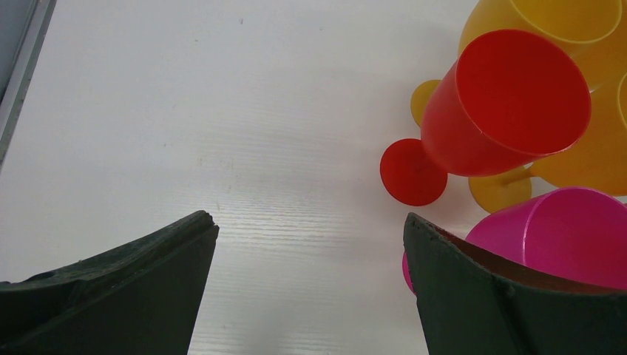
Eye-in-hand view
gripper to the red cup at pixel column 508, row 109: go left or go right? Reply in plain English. Right for the red cup at pixel column 508, row 109.
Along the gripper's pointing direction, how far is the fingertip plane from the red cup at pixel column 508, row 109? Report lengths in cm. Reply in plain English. About 9.8 centimetres along the axis.
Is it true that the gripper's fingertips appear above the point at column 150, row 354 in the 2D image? Yes.
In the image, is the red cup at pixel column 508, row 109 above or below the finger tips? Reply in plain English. In the image, the red cup at pixel column 508, row 109 is above the finger tips.
